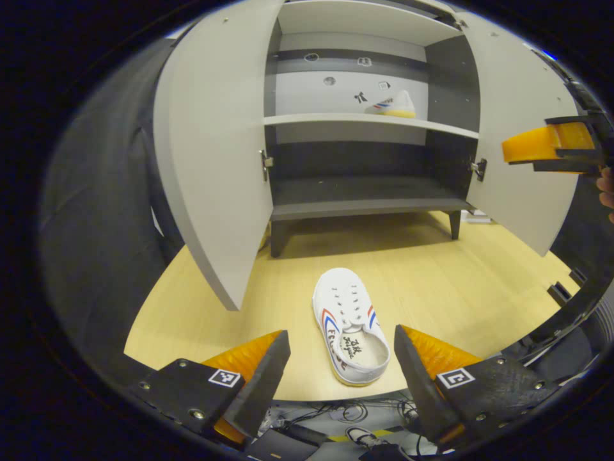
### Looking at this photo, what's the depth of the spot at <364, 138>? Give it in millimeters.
537 mm

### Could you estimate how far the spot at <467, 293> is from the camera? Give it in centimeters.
29.1 cm

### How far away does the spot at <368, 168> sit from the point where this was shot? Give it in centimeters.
58.4 cm

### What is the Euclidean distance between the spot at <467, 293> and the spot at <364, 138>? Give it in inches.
21.3 in

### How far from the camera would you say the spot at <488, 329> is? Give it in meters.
0.207 m

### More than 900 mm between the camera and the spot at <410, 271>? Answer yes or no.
No

